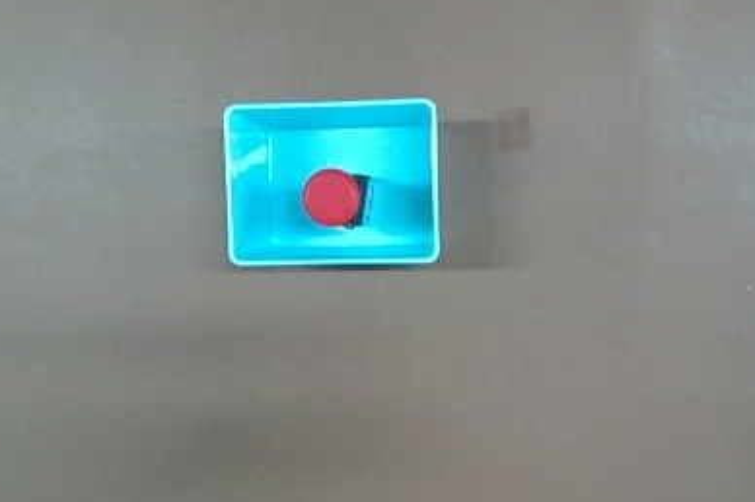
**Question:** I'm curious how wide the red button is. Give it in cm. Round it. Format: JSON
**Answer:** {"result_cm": 4}

